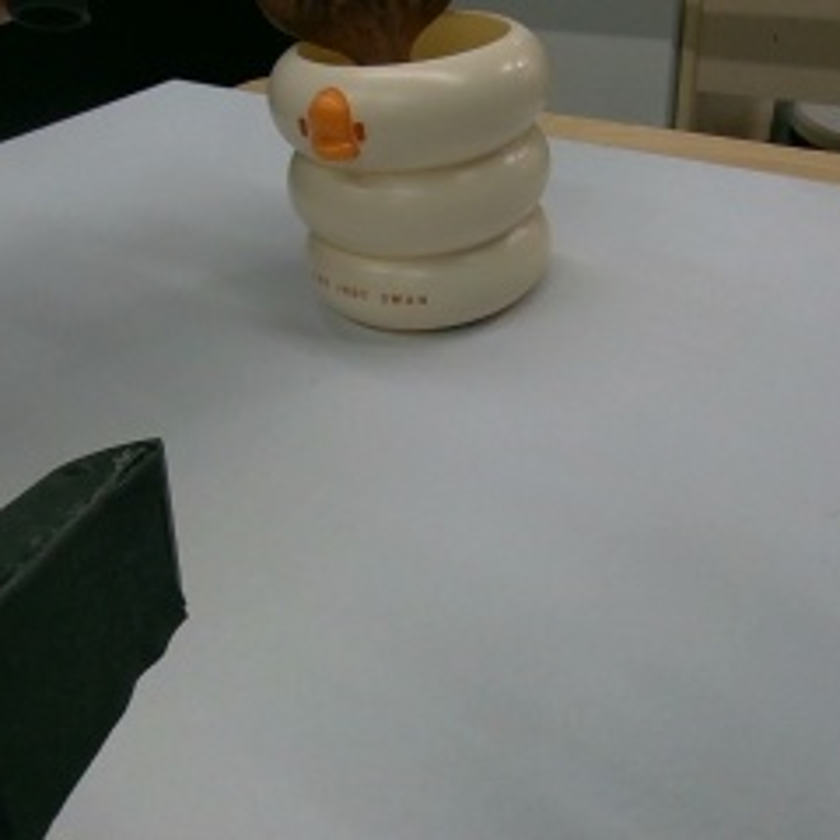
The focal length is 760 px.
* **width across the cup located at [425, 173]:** 4 in
